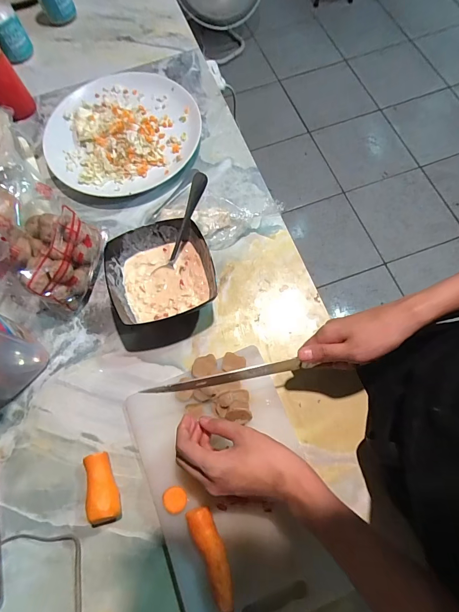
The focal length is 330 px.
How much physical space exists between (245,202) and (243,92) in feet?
5.665

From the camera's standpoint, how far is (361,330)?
1.189 feet

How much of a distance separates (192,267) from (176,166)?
194 mm

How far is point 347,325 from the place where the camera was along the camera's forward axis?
37.7 cm

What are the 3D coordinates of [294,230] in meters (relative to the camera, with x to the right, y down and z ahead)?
(0.309, -0.359, 1.586)

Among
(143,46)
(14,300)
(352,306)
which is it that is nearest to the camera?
(14,300)

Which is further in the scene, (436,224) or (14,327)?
(436,224)

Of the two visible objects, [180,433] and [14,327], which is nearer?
[180,433]

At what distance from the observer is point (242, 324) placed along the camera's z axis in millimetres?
481

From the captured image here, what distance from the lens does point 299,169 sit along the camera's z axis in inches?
65.81

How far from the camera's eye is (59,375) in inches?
18.34

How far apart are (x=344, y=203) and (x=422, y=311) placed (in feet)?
4.509

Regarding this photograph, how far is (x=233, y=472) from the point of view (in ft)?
1.059

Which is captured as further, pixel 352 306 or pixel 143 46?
pixel 352 306

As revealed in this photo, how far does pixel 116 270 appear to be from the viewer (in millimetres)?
475

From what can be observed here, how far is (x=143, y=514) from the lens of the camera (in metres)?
0.407

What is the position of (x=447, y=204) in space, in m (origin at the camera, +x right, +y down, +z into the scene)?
(1.018, -0.475, 1.555)

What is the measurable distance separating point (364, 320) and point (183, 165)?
1.271 feet

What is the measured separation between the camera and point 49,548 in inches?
15.71

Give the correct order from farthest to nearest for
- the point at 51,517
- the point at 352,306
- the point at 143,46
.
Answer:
the point at 352,306
the point at 143,46
the point at 51,517

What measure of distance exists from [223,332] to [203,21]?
209.8 centimetres

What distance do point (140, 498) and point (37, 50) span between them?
84.8 cm

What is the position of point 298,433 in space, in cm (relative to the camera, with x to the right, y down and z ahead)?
(8.9, 16.4, 42.9)
